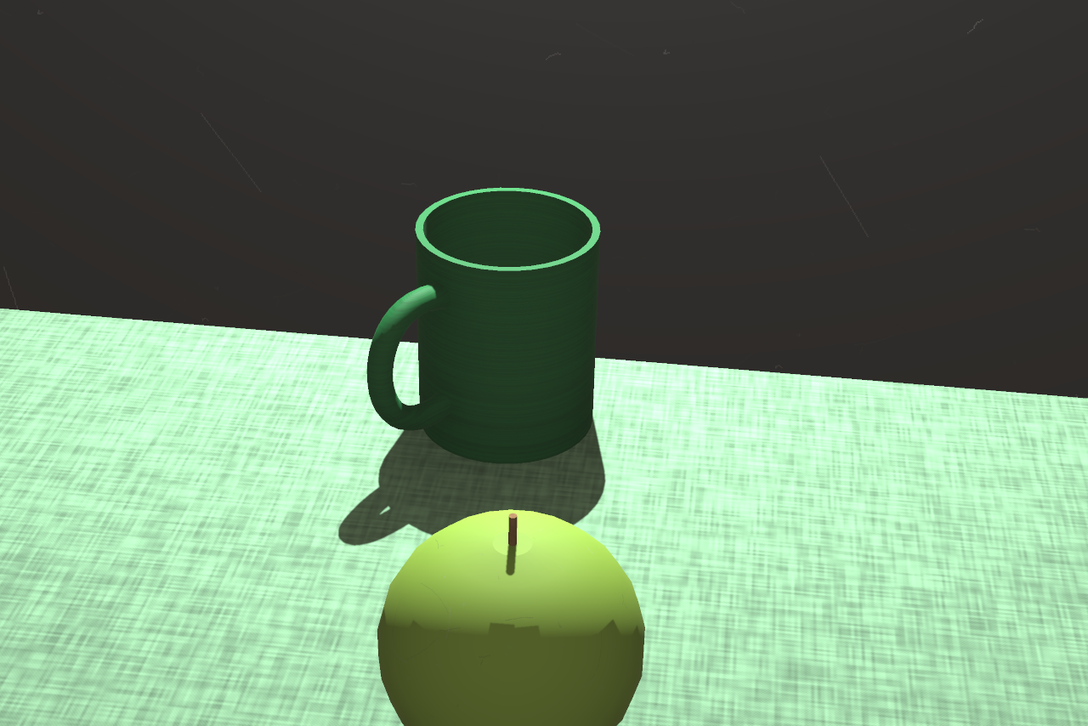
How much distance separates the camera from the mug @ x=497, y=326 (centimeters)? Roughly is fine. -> 62 cm
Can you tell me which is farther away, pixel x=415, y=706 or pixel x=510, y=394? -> pixel x=510, y=394
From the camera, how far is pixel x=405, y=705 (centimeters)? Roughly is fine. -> 48 cm
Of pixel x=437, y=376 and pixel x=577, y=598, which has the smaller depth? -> pixel x=577, y=598
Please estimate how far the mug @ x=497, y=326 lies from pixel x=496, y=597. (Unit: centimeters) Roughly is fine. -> 17 cm
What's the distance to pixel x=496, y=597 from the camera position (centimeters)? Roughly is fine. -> 47 cm
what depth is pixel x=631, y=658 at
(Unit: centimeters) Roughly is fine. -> 49 cm
